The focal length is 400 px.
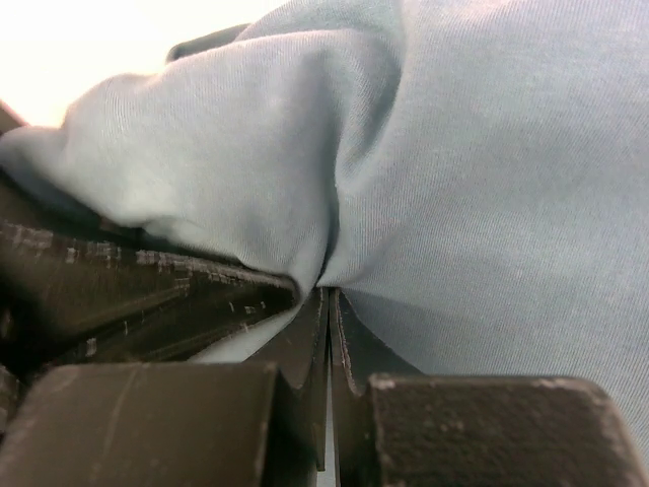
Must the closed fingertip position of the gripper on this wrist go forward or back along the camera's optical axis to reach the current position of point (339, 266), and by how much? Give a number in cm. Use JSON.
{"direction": "back", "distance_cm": 2.1}

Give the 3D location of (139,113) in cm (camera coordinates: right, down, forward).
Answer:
(-5.5, -3.9, 11.2)

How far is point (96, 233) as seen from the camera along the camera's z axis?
12.4 cm

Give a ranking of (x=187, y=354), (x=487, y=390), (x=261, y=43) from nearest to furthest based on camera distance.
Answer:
1. (x=487, y=390)
2. (x=261, y=43)
3. (x=187, y=354)

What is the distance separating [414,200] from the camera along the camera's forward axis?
116 millimetres

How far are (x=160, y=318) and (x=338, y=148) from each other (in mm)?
74

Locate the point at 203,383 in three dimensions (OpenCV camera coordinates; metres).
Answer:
(-0.011, 0.011, 0.033)

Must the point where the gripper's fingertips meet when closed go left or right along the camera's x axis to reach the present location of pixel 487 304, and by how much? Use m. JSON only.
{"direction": "right", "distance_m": 0.048}

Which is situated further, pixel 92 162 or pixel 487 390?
pixel 92 162

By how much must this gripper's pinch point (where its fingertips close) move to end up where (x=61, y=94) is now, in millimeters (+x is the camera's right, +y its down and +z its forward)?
(-112, -83, 15)

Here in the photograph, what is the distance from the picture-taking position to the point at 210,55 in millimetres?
111

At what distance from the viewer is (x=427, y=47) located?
107 mm

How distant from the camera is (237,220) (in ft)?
0.40

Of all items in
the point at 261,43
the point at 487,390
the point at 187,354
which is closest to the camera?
the point at 487,390

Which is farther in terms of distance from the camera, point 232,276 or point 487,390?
point 232,276

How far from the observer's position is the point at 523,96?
4.16 inches

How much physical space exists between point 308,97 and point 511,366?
0.10m

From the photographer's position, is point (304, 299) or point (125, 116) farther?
point (304, 299)

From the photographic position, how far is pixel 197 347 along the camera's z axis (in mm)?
130

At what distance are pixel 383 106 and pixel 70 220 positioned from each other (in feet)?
0.33

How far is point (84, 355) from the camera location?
11.3 cm

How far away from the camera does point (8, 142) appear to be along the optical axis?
4.48 inches

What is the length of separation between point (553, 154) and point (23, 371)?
0.15 metres

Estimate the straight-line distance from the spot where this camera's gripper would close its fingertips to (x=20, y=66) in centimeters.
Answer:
16.1

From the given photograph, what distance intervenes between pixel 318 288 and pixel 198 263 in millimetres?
42

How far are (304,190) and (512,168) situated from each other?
0.197ft

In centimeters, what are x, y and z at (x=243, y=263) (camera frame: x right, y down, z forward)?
(-2.9, 0.4, 13.0)
